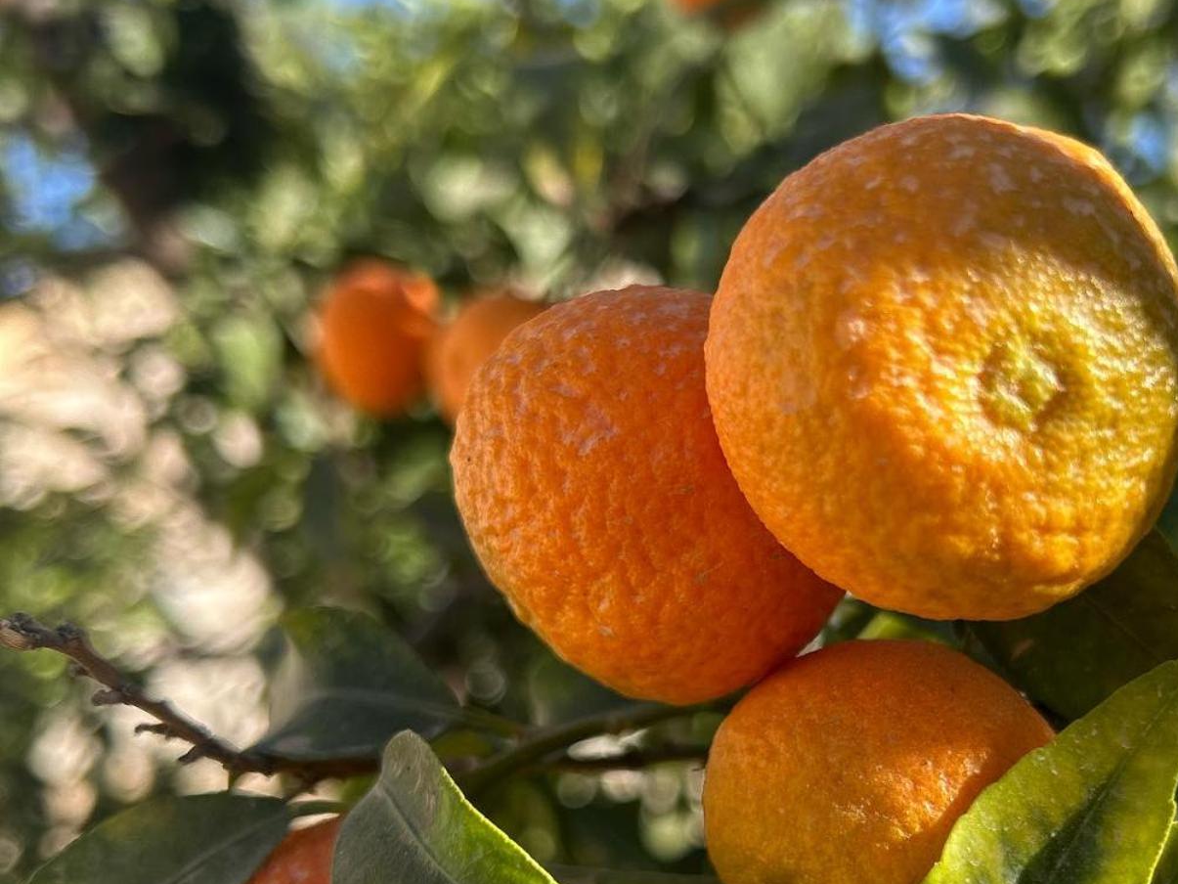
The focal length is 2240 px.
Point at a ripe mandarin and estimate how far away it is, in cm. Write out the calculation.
Location: (952, 366)
Edges: (886, 127), (1023, 612)
Apparent span = √((1023 - 886)² + (612 - 127)²) = 504 px
Physical span ≈ 6.1 cm
Depth = focal length × physical span / apparent span = 2240 × 6.1 / 504 = 27.1 cm
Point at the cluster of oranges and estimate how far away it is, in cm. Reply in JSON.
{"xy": [717, 559], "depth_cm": 29.7}
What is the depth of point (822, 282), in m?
0.272
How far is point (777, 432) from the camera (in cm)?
27.3
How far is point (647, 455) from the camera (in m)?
0.298
